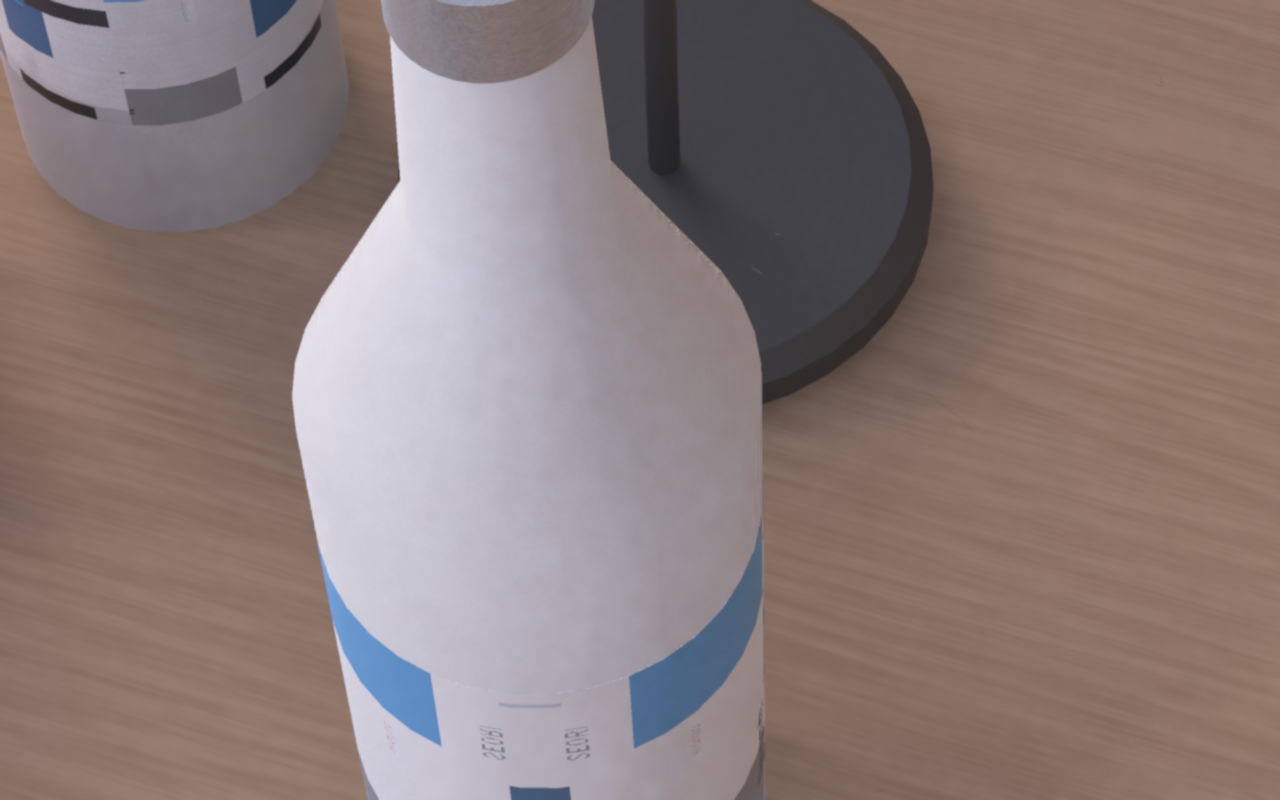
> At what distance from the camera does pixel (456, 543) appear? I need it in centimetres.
60.5 cm
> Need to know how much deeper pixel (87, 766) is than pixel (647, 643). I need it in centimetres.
16.9 cm
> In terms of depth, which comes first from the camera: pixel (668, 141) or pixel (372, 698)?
Pixel (372, 698)
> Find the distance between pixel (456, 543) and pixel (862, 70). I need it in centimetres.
29.5 cm
